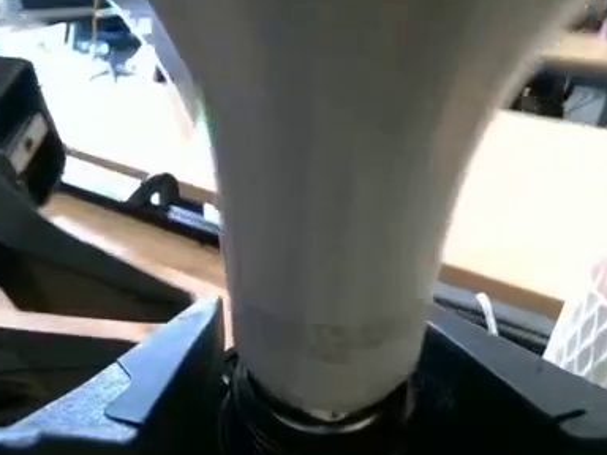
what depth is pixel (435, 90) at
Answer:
Approximately 0.053 meters.
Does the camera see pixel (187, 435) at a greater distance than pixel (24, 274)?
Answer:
No.
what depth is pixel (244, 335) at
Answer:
Approximately 0.074 meters.
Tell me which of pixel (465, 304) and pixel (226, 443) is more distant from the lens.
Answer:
Pixel (465, 304).
